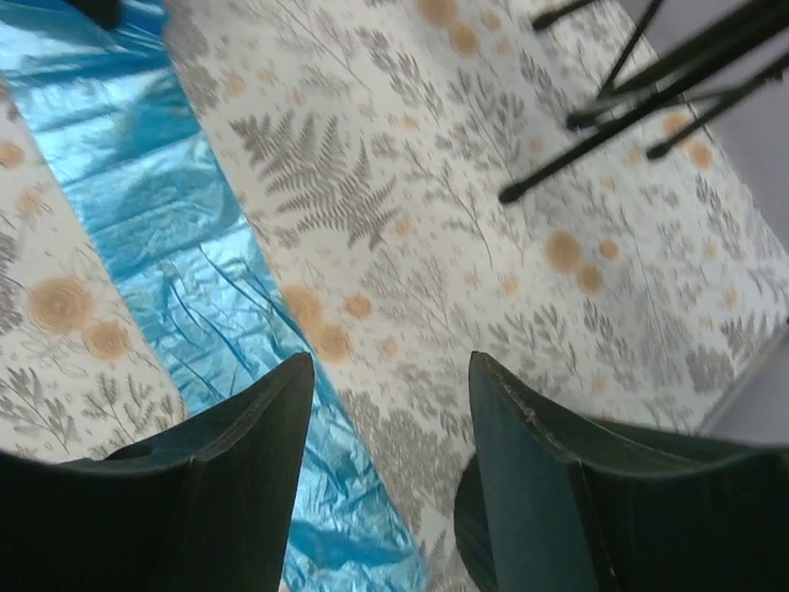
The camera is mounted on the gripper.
If this photo were printed on thin paper and viewed from the back against a light, which side would the tripod near <650, 91> be on, right or left?

left

To slip past the tripod near <650, 91> without contact, should the gripper travel along the left or right part of the frame?

left

